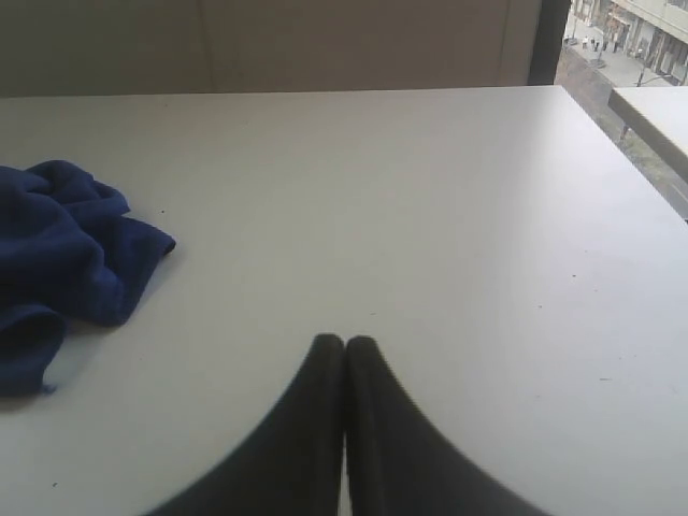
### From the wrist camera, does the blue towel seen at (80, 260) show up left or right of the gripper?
left

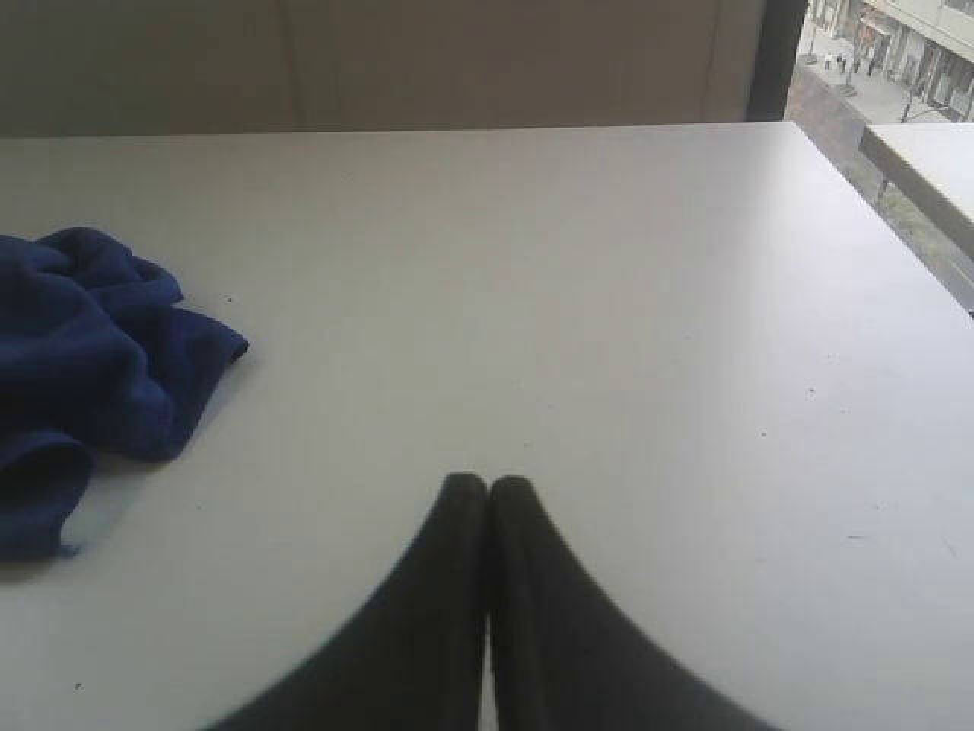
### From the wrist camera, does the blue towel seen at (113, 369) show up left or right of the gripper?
left

